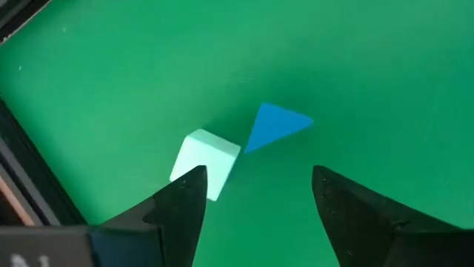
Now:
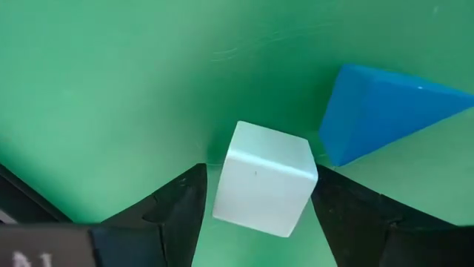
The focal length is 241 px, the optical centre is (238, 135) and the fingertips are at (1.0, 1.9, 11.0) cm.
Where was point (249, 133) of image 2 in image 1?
[202, 132]
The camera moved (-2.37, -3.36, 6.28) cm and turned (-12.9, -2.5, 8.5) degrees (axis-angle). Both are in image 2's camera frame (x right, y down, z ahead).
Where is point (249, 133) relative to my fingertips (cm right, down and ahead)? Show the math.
Match in image 1: (202, 132)
Lens distortion: small
Corrected for the turn = (202, 132) rotated by (12.9, 2.5, -8.5) degrees = (208, 82)
Shift in y = 82 − 133 = -51 px
Pixels from centre = 82 − 135 = -53 px
Depth = (focal length × move down − pixels from centre × move ahead) / shift = (241 × (-3.36) − (-53) × 6.28) / (-51) = (-809.76 − (-332.84)) / (-51) = -476.92 / (-51) = 9.4 cm
Right of the camera = (x − centre x) × depth / focal length = (249 − 238) × 9.4 / 241 = 0.4 cm
Down from the camera = (y − centre y) × depth / focal length = (133 − 135) × 9.4 / 241 = -0.1 cm
From the fingertips = (right, down, depth) − fingertips = (0.4, -0.1, 9.4) − (1.0, 1.9, 11.0) = (-0.6, -2.0, -1.6) cm
Would closing now pinch that exact spot? no
